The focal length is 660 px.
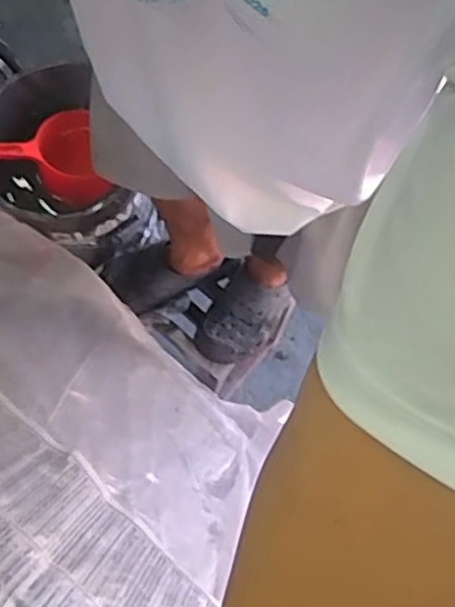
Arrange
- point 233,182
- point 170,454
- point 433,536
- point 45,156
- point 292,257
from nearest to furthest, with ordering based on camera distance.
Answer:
point 433,536 < point 233,182 < point 170,454 < point 292,257 < point 45,156

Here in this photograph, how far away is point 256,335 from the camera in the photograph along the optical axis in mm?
1240

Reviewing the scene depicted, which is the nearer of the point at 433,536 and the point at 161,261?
the point at 433,536

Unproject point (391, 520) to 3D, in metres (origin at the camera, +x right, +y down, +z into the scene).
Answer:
(0.053, 0.069, 0.233)

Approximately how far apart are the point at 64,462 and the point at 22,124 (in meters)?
0.766

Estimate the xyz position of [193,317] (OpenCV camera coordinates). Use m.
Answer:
(-0.066, 0.023, 1.255)

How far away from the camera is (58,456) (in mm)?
528

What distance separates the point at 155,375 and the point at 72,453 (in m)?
0.274

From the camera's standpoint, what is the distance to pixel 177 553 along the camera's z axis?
1.805ft

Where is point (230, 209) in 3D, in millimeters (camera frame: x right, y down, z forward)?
(2, -80, 553)

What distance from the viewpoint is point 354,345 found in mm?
226

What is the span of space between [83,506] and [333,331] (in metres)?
0.326

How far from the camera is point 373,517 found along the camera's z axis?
0.772ft

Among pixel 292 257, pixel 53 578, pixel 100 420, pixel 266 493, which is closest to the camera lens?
pixel 266 493

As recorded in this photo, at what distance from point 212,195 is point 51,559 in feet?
0.930

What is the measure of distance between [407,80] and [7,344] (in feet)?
1.571

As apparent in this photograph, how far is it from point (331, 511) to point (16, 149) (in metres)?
0.995

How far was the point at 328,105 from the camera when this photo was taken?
32.6 cm

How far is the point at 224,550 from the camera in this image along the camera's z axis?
2.006 feet

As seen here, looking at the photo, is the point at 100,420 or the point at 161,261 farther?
the point at 161,261

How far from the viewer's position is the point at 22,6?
2255 millimetres

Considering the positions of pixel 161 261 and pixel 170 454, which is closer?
pixel 170 454

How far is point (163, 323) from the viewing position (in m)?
1.287
